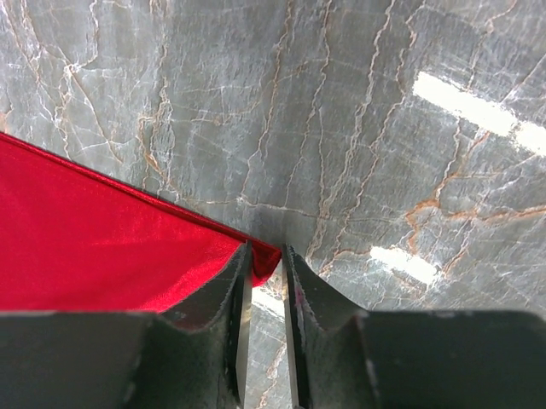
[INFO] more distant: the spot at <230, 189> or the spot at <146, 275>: the spot at <146, 275>
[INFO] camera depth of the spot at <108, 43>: 138 millimetres
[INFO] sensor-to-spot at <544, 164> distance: 115 millimetres
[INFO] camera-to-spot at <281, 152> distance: 137 millimetres
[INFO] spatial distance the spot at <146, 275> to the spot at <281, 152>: 103 millimetres
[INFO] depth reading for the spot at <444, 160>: 123 millimetres
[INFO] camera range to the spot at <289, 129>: 133 millimetres
